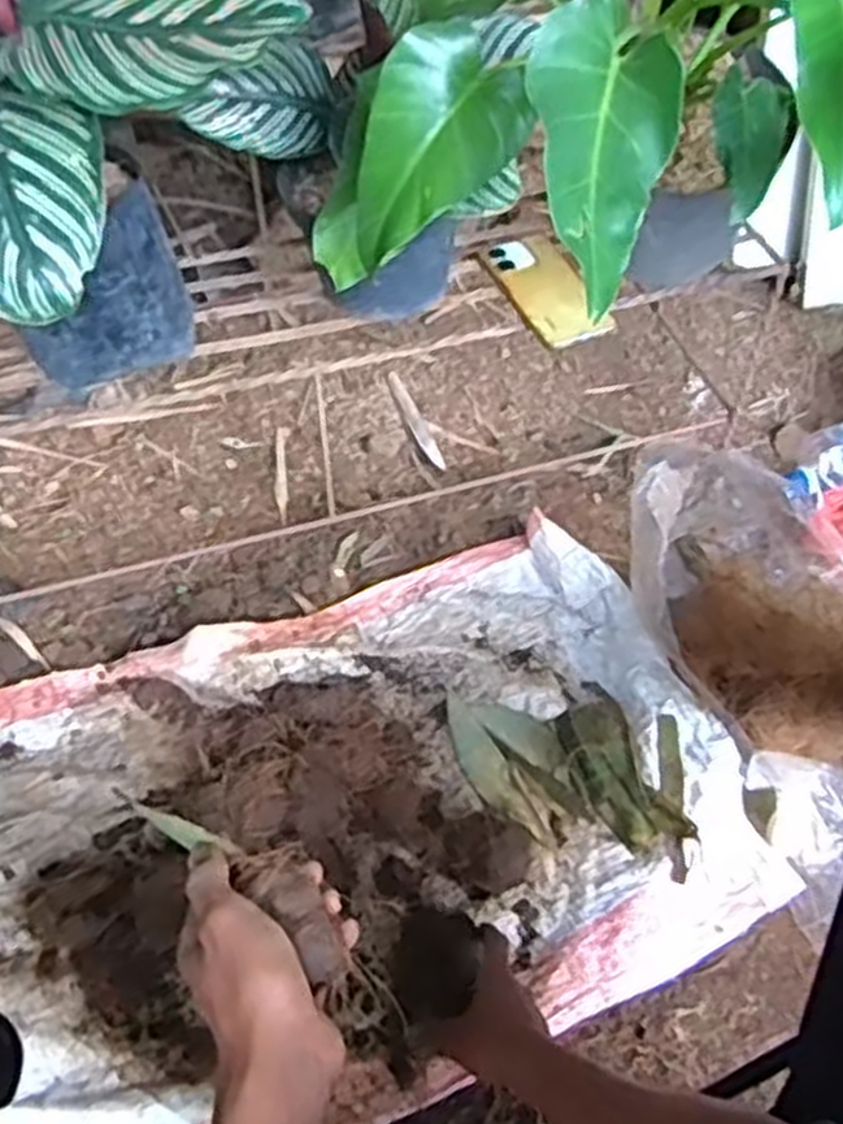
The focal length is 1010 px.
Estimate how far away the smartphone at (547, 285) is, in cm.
100.2
